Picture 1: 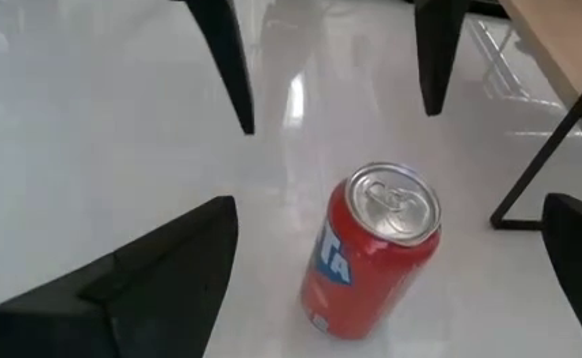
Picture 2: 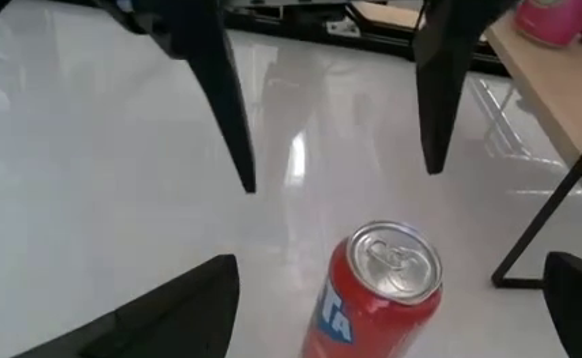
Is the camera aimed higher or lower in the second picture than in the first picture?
higher
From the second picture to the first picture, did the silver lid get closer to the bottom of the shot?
no
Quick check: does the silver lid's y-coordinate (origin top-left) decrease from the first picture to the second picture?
no
